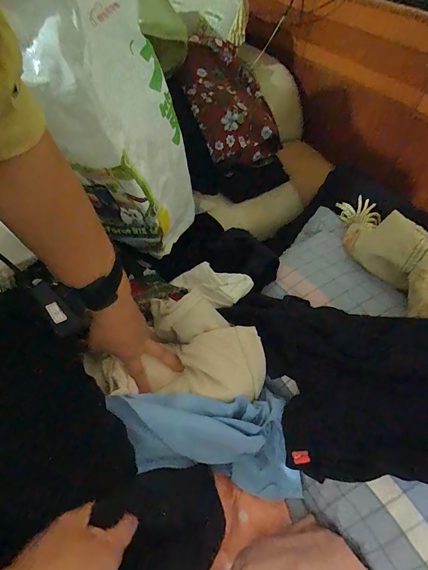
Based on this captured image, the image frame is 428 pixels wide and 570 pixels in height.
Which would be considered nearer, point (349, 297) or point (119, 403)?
point (119, 403)

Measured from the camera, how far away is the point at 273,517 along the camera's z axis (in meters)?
0.431

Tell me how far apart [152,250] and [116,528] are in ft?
1.316

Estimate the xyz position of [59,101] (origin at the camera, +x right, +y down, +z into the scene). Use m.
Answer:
(-0.171, -0.203, 0.350)

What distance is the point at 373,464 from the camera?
0.381 meters

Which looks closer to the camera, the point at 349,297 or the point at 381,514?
the point at 381,514

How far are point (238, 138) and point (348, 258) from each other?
1.167 feet

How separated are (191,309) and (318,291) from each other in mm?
217

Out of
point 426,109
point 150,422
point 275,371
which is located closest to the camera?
point 150,422

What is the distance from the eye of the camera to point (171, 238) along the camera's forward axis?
0.588 meters

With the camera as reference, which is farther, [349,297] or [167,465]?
[349,297]

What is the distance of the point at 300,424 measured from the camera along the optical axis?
42.4 centimetres

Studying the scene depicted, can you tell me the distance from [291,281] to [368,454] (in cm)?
27.1

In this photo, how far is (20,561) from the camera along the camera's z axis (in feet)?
0.804

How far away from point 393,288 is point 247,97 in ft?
1.586

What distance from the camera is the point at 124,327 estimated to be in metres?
0.378

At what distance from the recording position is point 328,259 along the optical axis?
1.798 feet

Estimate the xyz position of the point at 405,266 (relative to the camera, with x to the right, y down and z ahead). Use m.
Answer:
(0.287, -0.028, 0.476)

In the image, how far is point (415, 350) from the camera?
383 mm

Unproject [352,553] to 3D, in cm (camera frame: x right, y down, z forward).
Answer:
(15.8, 30.8, 36.4)

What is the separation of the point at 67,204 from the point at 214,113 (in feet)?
1.582

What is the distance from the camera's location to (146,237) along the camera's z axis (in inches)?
21.06

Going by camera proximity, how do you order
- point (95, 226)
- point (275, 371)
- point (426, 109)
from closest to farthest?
point (95, 226)
point (275, 371)
point (426, 109)
